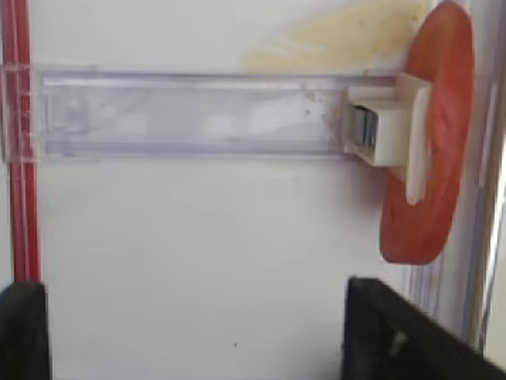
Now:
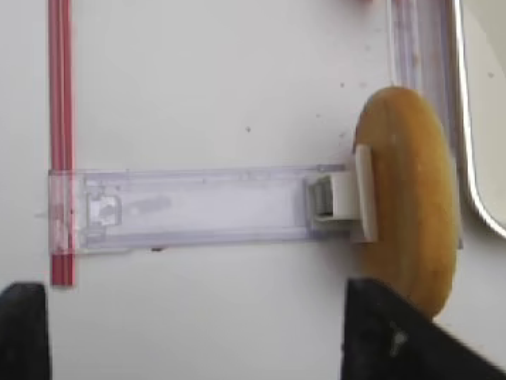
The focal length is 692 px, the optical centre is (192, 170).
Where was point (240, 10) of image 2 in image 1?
[235, 219]
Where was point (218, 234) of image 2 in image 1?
out of view
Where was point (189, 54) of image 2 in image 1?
[173, 266]
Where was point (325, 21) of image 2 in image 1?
[334, 235]
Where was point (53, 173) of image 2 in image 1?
out of view
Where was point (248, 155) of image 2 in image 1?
[233, 372]
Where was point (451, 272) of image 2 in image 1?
out of view
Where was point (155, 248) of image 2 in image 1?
out of view
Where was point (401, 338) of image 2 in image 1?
on the gripper
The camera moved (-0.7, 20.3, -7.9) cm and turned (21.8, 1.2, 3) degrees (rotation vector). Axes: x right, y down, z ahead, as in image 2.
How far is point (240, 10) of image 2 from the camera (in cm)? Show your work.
Same point in image 1: (235, 219)
Lens distortion: small
Without the rotation = (235, 219) rotated by (-21.8, -1.2, -3) degrees = (234, 503)
Parallax in y = 503 - 10 = 493 px
Pixels from centre = 503 - 170 = 333 px
Depth = (focal length * move down - pixels from centre * move ahead) / parallax = (692 * 20.3 - 333 * (-7.9)) / 493 = (14047.6 - (-2630.7)) / 493 = 16678.3 / 493 = 33.8 cm
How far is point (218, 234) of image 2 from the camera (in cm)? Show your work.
Same point in image 1: out of view, so can't triangulate
Depth: about 32.6 cm
